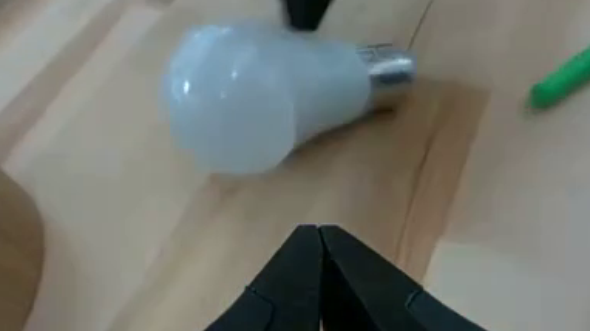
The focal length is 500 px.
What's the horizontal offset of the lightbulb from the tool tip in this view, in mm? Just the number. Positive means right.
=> -12
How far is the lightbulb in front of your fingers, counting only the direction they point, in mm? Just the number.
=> 56
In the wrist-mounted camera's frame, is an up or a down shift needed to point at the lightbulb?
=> up
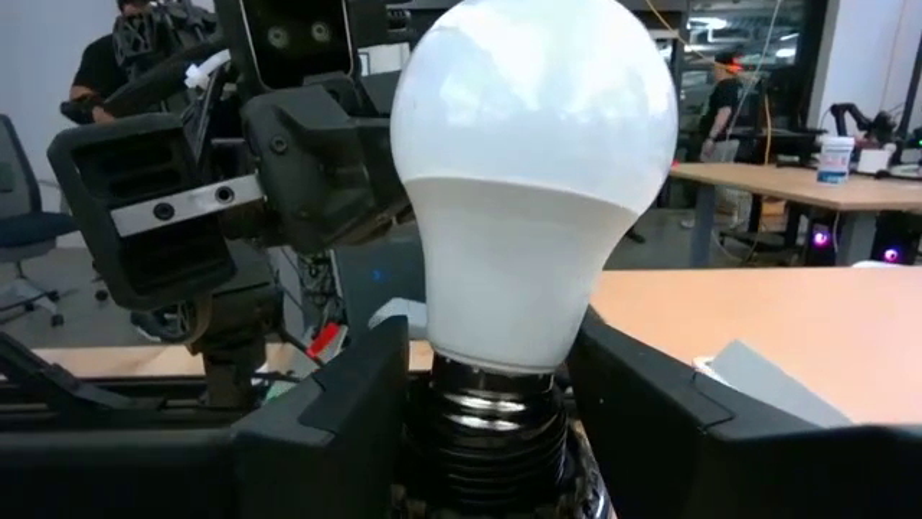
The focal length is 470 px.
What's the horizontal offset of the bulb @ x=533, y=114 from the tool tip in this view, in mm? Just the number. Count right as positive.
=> 2
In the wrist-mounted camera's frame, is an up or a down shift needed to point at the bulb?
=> up
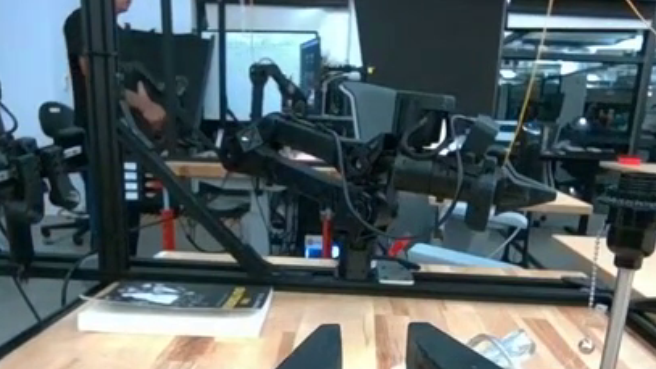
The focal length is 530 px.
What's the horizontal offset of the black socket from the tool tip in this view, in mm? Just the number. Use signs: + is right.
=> 196
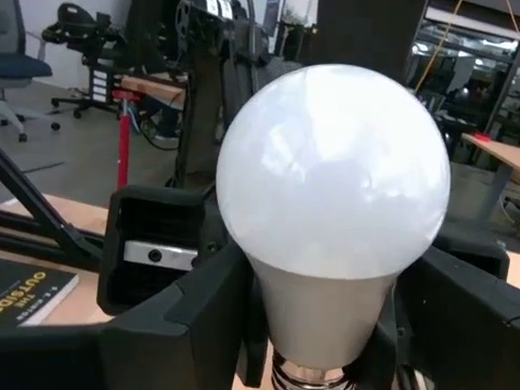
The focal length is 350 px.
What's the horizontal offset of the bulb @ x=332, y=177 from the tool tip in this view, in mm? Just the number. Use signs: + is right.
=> -5
